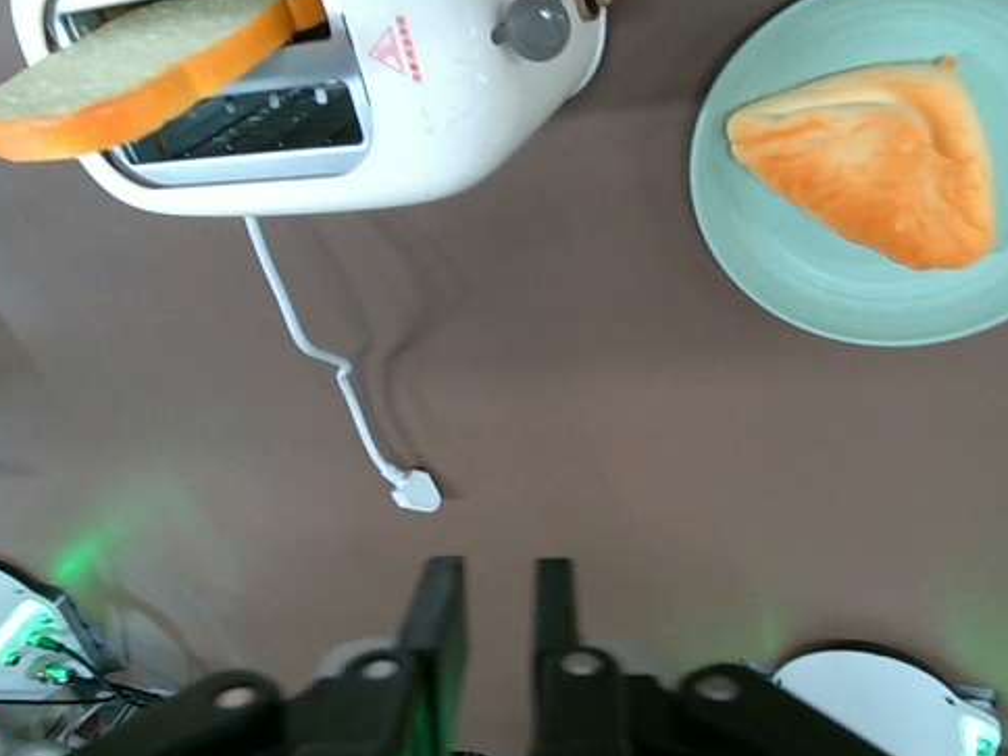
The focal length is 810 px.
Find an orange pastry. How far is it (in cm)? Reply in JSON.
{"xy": [877, 161], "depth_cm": 37.0}
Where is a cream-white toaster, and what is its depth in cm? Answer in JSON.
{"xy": [328, 15], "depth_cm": 29.5}
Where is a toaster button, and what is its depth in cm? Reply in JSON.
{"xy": [530, 26], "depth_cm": 28.1}
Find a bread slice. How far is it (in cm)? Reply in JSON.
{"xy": [132, 65], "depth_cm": 28.1}
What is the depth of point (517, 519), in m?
0.65
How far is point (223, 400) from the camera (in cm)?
69.1
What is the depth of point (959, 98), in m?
0.37
